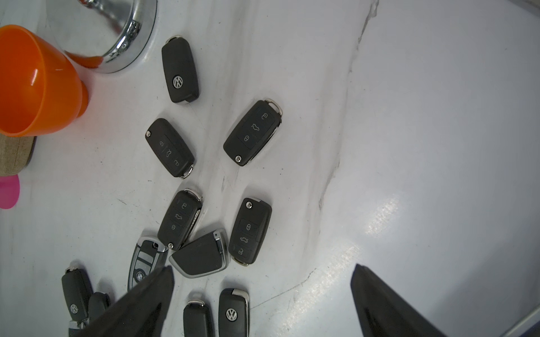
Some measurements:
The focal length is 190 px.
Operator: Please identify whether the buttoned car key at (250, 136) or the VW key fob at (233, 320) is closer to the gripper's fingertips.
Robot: buttoned car key
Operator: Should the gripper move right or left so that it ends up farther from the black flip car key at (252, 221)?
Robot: right
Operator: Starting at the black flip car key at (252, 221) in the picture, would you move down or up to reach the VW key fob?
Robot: down
